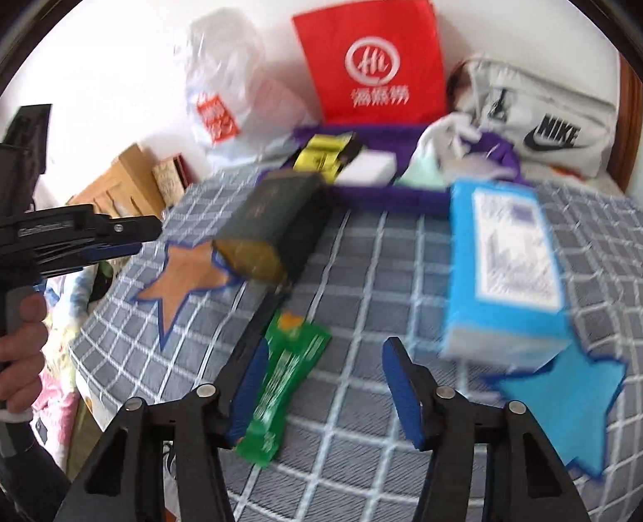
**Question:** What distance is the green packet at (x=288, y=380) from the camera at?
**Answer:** Approximately 17.7cm

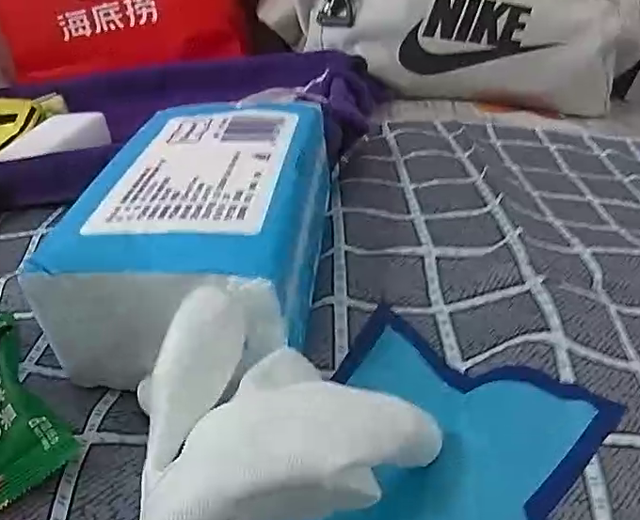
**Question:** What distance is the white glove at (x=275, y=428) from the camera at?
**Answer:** Approximately 12.7cm

